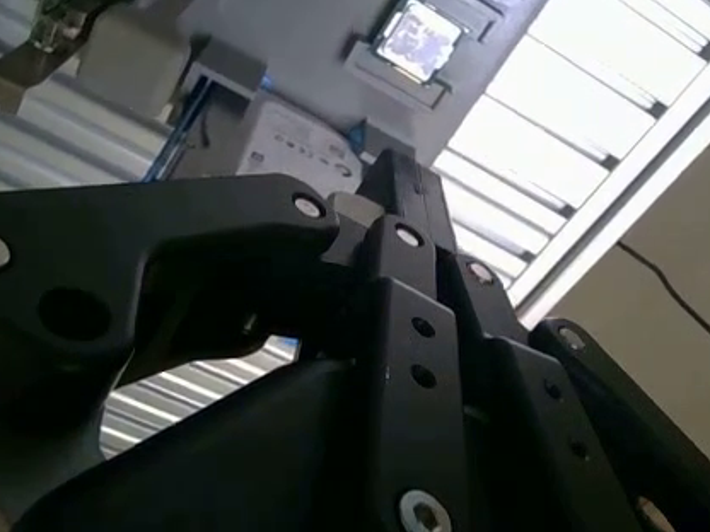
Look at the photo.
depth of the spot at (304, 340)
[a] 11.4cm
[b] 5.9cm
[a]
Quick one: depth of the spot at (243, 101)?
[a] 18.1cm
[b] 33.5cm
[b]
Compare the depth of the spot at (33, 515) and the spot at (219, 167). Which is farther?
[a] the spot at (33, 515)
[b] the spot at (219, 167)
[b]
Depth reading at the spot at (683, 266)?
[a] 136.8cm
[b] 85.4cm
[a]
